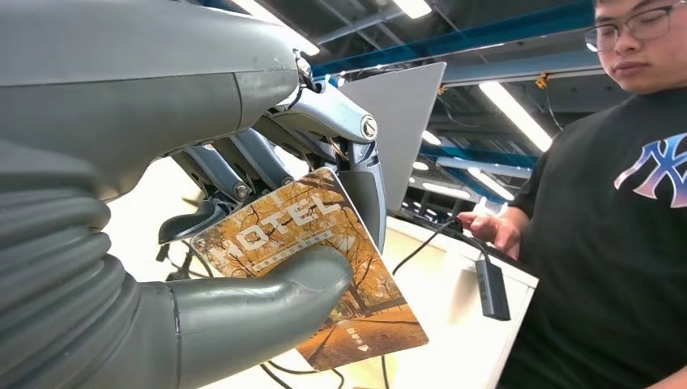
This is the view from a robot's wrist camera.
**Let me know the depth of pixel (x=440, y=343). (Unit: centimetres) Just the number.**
45.2

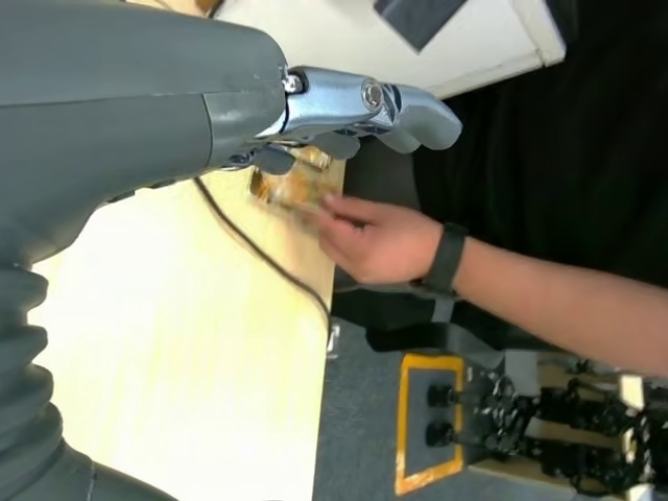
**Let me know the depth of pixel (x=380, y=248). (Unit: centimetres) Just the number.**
40.6

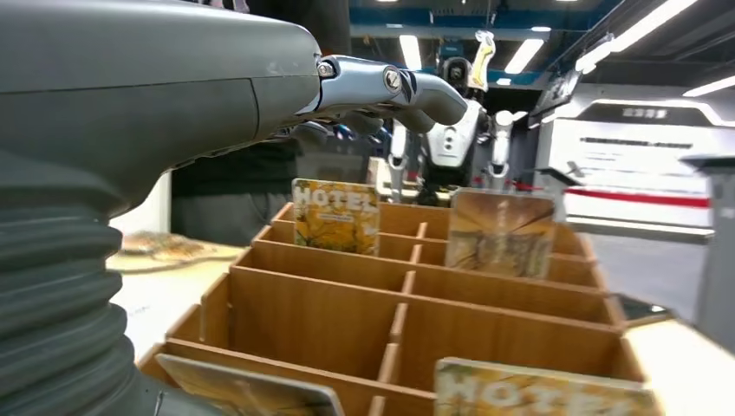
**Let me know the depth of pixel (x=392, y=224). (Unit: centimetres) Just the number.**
25.9

